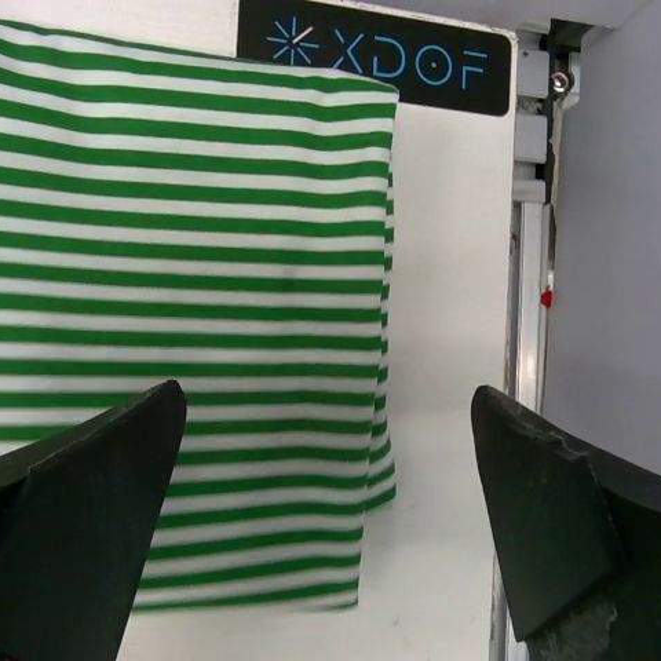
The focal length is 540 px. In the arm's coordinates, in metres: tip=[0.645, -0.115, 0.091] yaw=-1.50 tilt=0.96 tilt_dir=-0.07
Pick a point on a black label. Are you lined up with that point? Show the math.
Black label: at (450, 68)
Where the gripper would land if lowered straight down: (308, 392)
Error right in the image ≈ 0.061 m
Error up in the image ≈ 0.133 m
Image right, in the arm's axes = (cos(yaw), sin(yaw)) = (cos(-1.50), sin(-1.50)) = (0.071, -0.997)
Image up, in the arm's axes = (-sin(yaw), cos(yaw)) = (0.997, 0.071)
Move = error right × image right + error up × image up = 0.061 × (0.071, -0.997) + 0.133 × (0.997, 0.071) = (0.137, -0.051) m
Target = tip + move = (0.645, -0.115) + (0.137, -0.051) = (0.782, -0.166) m
Length of the move = √(0.137² + (-0.051)²) = 0.146 m
Lined up (within 0.02 m)? 0.146 ≥ 0.02, so no
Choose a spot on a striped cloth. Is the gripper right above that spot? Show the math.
Striped cloth: at (135, 216)
Where the gripper would land if lowered straight down: (308, 392)
Error right in the image ≈ -0.058 m
Error up in the image ≈ 0.058 m
Image right, in the arm's axes = (cos(yaw), sin(yaw)) = (cos(-1.50), sin(-1.50)) = (0.071, -0.997)
Image up, in the arm's axes = (-sin(yaw), cos(yaw)) = (0.997, 0.071)
Move = error right × image right + error up × image up = -0.058 × (0.071, -0.997) + 0.058 × (0.997, 0.071) = (0.054, 0.062) m
Target = tip + move = (0.645, -0.115) + (0.054, 0.062) = (0.699, -0.053) m
Length of the move = √(0.054² + 0.062²) = 0.082 m
Lined up (within 0.02 m)? 0.082 ≥ 0.02, so no
